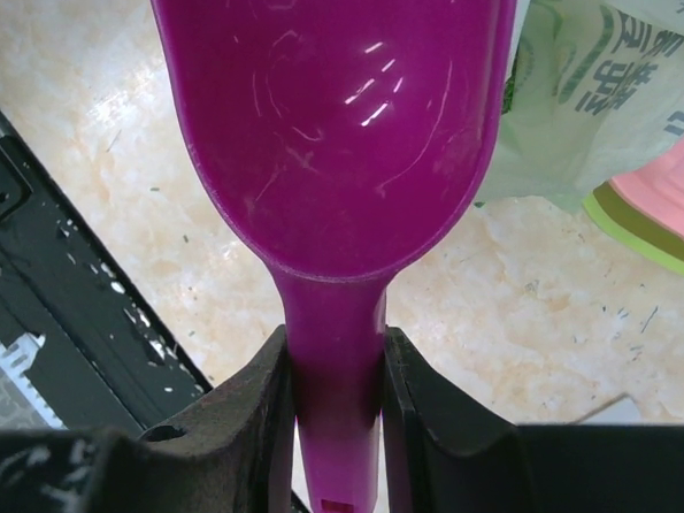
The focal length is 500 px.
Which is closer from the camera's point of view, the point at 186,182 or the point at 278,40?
the point at 278,40

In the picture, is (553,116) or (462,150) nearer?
(462,150)

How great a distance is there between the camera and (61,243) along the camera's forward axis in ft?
1.345

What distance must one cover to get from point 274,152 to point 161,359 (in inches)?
14.55

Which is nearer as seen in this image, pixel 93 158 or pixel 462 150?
pixel 462 150

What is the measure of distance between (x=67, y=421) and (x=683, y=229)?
48.6 cm

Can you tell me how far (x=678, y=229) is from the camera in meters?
0.291

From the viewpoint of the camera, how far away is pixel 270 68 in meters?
0.088

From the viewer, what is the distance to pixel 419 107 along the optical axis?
8.8 cm

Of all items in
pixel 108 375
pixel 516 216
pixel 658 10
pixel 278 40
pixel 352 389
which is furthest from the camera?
pixel 108 375

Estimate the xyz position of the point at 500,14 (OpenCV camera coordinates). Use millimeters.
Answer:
(26, -39, 80)

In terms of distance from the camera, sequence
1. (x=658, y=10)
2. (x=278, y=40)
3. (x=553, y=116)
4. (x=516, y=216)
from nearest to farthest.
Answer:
(x=278, y=40) → (x=658, y=10) → (x=553, y=116) → (x=516, y=216)

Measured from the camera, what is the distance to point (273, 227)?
96 millimetres

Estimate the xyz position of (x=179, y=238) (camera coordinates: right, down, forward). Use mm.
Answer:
(-130, -14, 406)

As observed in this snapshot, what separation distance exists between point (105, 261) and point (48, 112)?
0.124m

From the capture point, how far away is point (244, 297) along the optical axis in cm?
41.0

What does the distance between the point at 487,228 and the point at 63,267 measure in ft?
1.134

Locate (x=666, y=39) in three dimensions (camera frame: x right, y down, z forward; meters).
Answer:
(0.139, -0.093, 0.208)

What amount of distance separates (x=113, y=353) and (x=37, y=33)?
10.14 inches

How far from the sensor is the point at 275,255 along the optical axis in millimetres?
97

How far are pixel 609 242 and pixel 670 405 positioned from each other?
15.2 centimetres

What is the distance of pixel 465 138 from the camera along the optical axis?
0.290ft

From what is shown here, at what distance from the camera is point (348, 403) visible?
12.3cm
